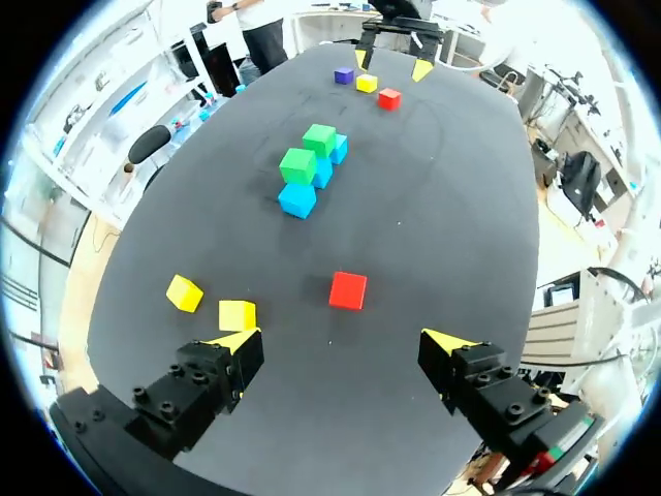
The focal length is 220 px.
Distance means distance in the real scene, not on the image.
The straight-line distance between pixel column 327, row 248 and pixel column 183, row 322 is 0.206 m.
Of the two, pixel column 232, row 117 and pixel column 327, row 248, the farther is pixel column 232, row 117.
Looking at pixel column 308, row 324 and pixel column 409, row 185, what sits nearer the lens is pixel column 308, row 324.
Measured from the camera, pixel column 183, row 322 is 0.208 m away.
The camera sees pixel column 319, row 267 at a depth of 0.230 m.
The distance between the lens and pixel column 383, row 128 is 0.306 m.
